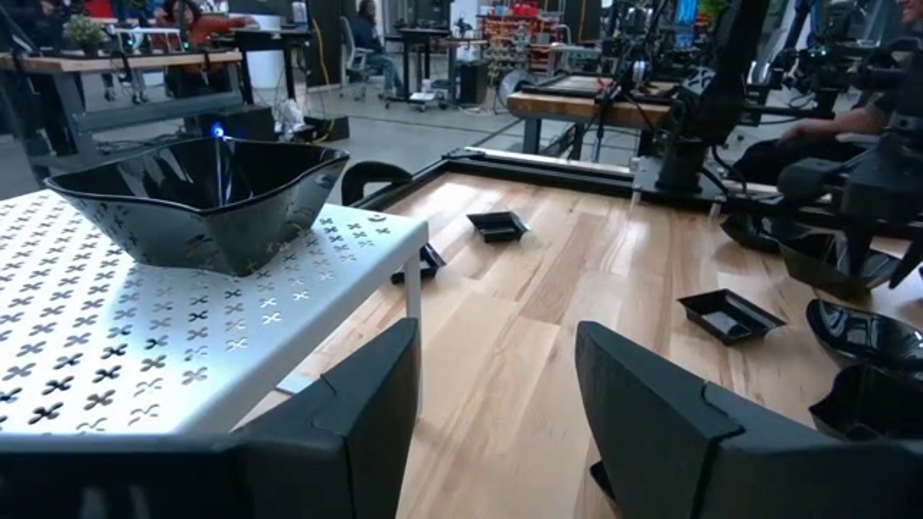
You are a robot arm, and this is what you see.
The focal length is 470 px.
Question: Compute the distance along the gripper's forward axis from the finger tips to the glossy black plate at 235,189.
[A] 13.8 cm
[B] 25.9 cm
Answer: A

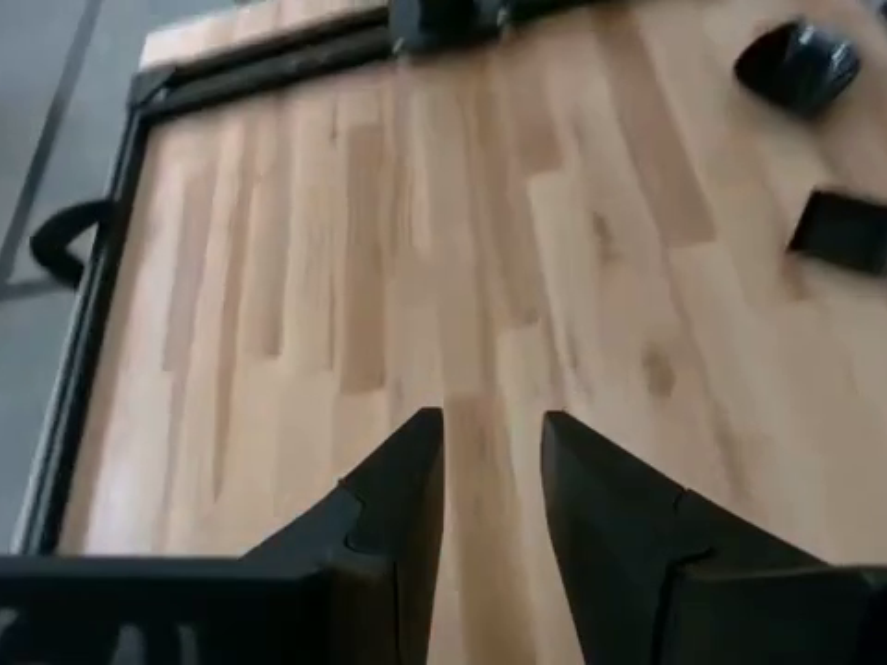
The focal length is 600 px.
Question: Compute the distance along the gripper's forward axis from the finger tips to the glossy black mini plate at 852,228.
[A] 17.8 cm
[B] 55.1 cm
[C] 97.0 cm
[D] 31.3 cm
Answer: D

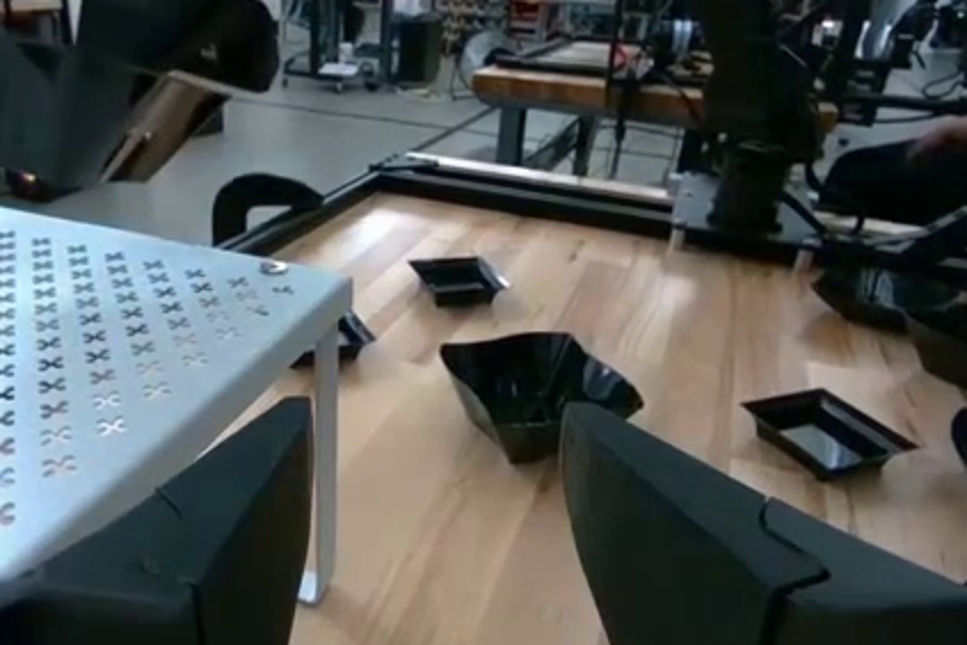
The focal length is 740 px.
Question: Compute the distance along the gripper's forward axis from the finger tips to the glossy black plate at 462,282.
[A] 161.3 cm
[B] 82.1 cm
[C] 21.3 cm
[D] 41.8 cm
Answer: D

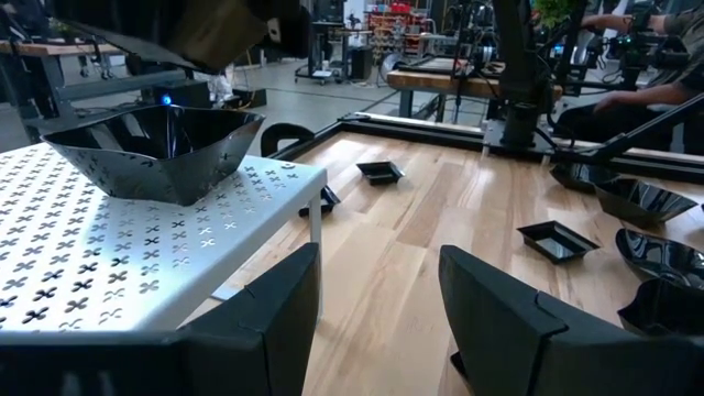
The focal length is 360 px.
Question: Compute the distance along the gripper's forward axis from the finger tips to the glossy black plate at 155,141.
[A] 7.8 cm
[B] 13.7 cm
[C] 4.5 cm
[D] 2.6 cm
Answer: B

